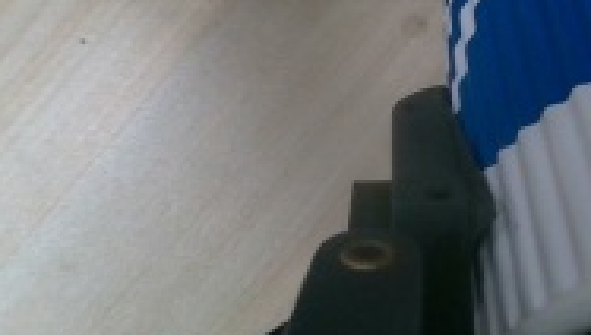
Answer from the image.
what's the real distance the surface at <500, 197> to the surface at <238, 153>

Around 0.098 m.

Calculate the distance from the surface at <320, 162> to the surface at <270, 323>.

0.039 m or so.

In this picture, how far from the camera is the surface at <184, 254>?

Maybe 0.168 m.

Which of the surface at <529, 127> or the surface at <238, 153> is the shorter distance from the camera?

The surface at <529, 127>, it seems.

